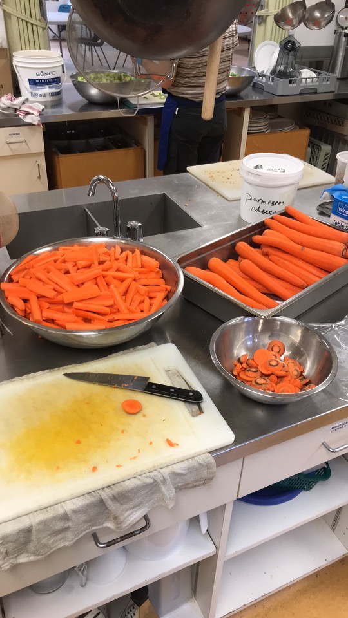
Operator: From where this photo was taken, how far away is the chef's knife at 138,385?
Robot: 4.4 feet, roughly.
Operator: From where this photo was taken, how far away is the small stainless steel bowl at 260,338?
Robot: 4.8 feet, roughly.
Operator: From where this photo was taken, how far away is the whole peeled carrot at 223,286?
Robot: 5.1 feet, roughly.
